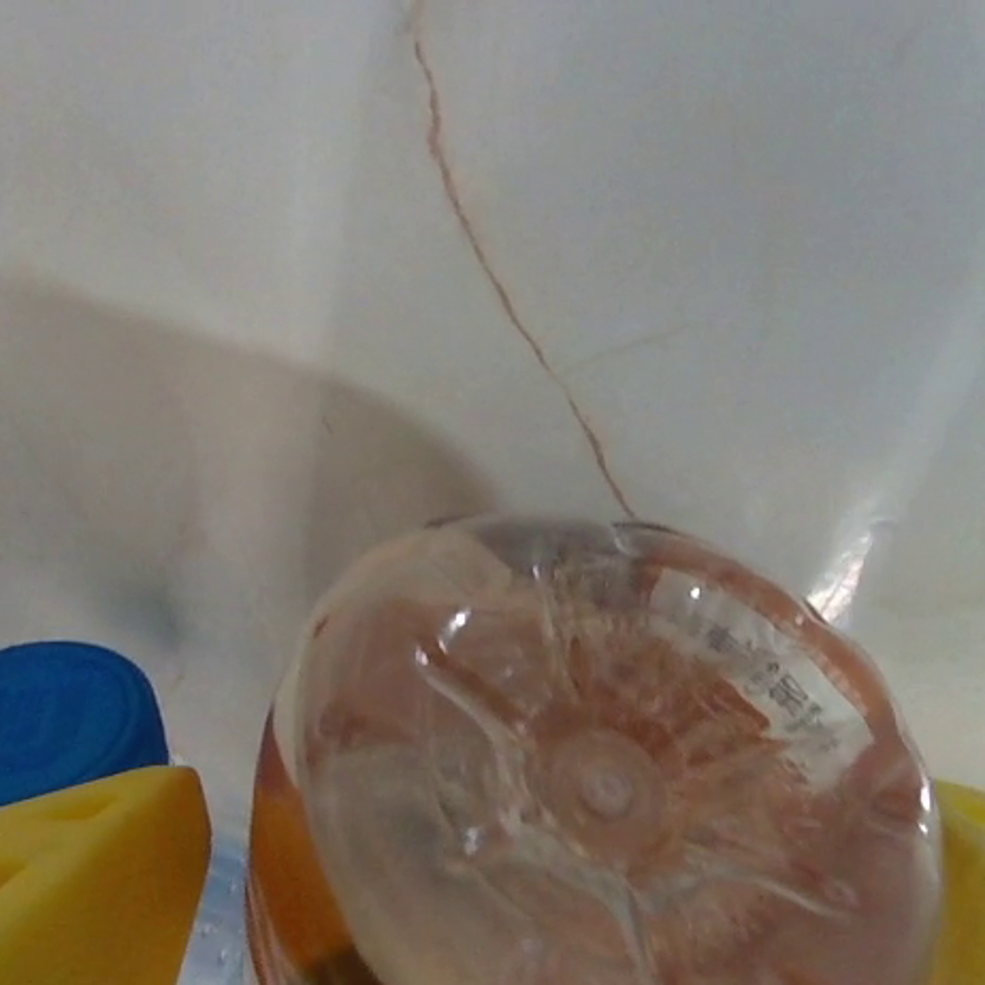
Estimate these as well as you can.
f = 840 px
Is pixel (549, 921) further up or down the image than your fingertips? In the image, pixel (549, 921) appears further down.
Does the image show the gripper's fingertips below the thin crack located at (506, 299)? Yes.
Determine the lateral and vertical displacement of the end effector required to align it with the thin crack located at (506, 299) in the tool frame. Roughly 0.3 cm left and 5.2 cm up.
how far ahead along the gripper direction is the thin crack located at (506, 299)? That'd be 2.1 cm.
